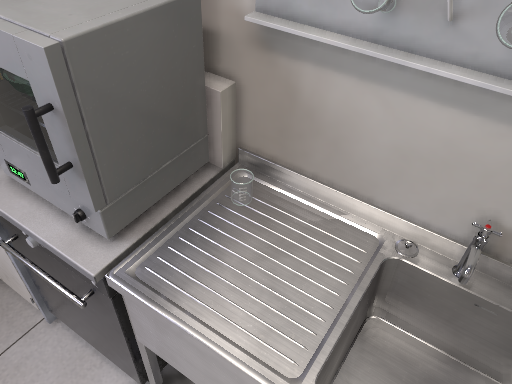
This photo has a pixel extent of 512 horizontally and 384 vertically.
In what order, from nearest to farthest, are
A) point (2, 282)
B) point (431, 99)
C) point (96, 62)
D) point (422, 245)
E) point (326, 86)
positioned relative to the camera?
point (96, 62), point (431, 99), point (326, 86), point (422, 245), point (2, 282)

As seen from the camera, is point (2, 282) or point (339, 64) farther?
point (2, 282)

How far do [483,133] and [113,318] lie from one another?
1198mm

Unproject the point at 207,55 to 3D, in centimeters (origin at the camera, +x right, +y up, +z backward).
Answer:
(-15.3, 43.0, -130.5)

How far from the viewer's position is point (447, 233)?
1163mm

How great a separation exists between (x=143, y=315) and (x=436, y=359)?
879 mm

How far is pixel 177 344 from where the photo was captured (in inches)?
43.10

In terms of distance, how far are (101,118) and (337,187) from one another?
71.8cm

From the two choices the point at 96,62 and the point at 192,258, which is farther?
the point at 192,258

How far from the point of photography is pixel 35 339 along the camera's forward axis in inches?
75.00

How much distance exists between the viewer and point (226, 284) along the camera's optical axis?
110.0cm

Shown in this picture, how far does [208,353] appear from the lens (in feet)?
3.23

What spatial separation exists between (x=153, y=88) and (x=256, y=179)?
1.609ft

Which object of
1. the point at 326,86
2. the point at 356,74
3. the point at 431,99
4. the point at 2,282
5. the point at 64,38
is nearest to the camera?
the point at 64,38

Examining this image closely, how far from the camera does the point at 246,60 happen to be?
4.031 ft

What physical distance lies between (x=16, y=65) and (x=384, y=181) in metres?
0.96

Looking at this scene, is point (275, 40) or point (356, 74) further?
point (275, 40)

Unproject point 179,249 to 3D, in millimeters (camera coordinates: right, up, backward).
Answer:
(-218, -164, -1183)

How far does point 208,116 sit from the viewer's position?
1.34 meters

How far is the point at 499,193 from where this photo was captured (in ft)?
3.33

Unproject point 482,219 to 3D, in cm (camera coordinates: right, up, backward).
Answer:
(58.9, -7.2, -107.8)

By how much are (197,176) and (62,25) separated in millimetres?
656

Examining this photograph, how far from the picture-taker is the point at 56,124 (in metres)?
0.93
